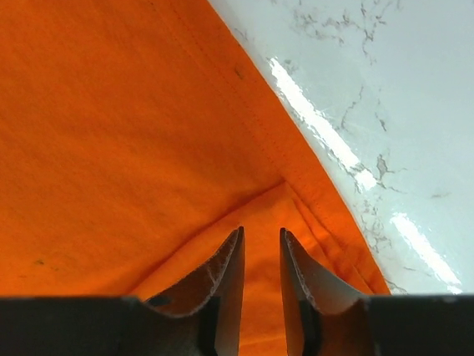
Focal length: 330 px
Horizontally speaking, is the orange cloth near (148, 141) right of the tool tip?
No.
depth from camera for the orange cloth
151 millimetres.
